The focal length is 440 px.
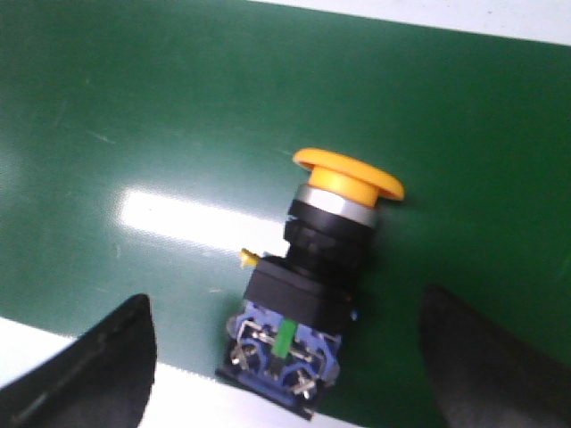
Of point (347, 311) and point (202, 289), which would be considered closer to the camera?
point (347, 311)

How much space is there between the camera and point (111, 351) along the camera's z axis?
89mm

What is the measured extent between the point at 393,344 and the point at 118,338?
0.100 metres

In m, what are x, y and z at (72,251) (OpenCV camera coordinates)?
(-0.085, 0.019, 0.178)

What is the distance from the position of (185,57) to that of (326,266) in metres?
0.108

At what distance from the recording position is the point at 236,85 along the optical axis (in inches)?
7.01

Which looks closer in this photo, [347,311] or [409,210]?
[347,311]

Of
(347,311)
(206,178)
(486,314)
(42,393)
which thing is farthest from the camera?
(206,178)

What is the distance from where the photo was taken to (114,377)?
9.0 cm

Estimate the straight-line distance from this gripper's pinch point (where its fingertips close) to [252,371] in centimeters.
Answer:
3.2

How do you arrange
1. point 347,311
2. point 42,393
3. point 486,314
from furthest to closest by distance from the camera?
1. point 486,314
2. point 347,311
3. point 42,393

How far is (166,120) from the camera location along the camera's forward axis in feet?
0.592

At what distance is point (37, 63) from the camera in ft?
0.633

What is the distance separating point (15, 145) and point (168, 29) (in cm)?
8.2

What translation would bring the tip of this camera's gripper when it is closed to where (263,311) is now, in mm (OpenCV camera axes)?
(-9, 1, 18)

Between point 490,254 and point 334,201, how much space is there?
6.4 cm

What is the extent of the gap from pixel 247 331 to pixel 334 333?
1.12 inches

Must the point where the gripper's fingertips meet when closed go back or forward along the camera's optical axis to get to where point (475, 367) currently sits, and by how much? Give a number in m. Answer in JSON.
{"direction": "back", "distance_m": 0.030}

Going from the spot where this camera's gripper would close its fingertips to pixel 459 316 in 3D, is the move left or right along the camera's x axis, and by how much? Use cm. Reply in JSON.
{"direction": "right", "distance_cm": 3.5}

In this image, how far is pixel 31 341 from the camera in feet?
0.575

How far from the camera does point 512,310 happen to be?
5.99 inches

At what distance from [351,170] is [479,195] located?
0.056 metres

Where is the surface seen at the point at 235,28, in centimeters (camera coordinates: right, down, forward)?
(-1.9, -7.2, 18.1)

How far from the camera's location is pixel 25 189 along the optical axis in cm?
18.5

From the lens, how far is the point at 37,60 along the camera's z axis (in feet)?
0.634

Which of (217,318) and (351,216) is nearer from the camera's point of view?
(351,216)

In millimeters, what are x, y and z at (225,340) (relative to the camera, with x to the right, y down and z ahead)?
(-21, 51, 165)
